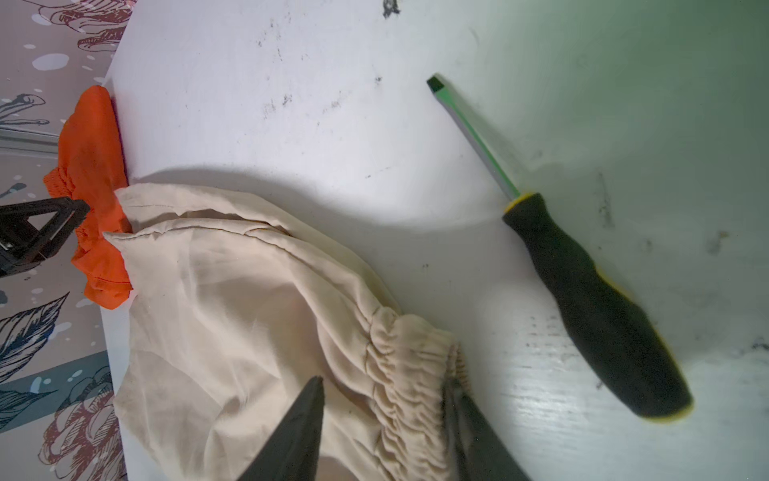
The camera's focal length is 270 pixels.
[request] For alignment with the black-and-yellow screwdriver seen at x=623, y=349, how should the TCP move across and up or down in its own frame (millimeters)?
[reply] 79 millimeters right, then 17 millimeters up.
